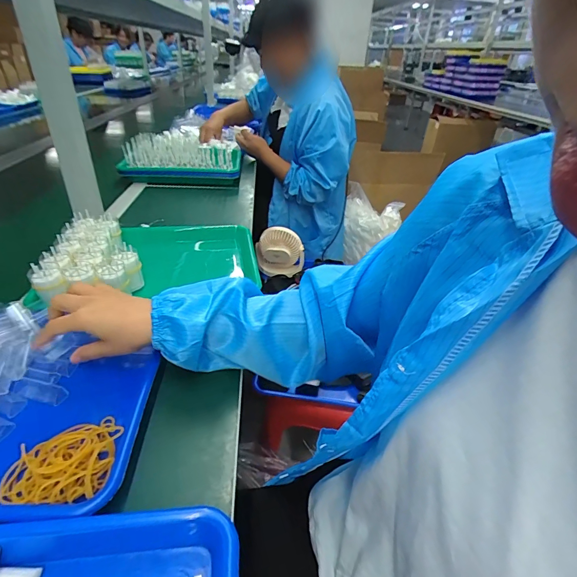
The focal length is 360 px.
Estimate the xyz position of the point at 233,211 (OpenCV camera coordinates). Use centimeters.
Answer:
(-13.7, -19.2, 89.4)

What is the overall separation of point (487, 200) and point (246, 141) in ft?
3.605

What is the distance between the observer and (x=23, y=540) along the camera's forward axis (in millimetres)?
264

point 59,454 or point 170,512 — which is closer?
point 170,512

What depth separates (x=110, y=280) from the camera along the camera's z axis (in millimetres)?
495

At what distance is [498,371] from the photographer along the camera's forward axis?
0.700 ft

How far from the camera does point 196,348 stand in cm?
38.3

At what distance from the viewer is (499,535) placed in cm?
19.1

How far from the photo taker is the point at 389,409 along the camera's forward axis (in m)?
0.270

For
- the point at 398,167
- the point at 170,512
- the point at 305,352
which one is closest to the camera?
the point at 170,512

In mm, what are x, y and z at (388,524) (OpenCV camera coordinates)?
(86, 205, 310)

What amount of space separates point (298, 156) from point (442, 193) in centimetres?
97.2

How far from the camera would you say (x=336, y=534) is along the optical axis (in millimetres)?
381

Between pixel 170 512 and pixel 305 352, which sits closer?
pixel 170 512

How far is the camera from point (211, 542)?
0.893 ft

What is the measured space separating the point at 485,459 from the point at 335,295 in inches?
7.70

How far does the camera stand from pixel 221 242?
73.3 centimetres

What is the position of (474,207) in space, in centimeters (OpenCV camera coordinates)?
(12.8, -5.5, 24.5)

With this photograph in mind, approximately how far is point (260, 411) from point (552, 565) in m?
0.802

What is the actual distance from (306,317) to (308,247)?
0.978 metres

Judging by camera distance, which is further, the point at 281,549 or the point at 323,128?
the point at 323,128

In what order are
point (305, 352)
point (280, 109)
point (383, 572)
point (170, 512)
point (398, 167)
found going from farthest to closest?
point (398, 167)
point (280, 109)
point (305, 352)
point (383, 572)
point (170, 512)

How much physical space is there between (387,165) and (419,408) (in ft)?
5.901
